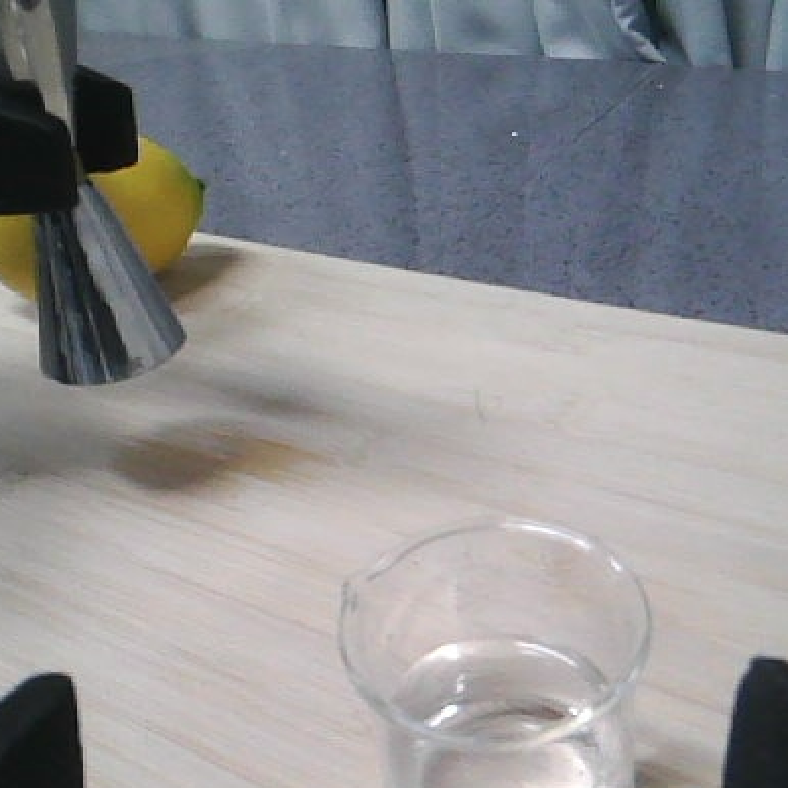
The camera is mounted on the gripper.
Query: alignment move for the lemon at pixel <153, 193>?
Options: 94mm right, 35mm down | 94mm right, 35mm up | 94mm left, 35mm up | 94mm left, 35mm down
Result: 94mm left, 35mm up
Query: Is the gripper going to be short of the lemon at pixel <153, 193> even after moving 200mm in the direction it points?
Options: Yes | No
Result: Yes
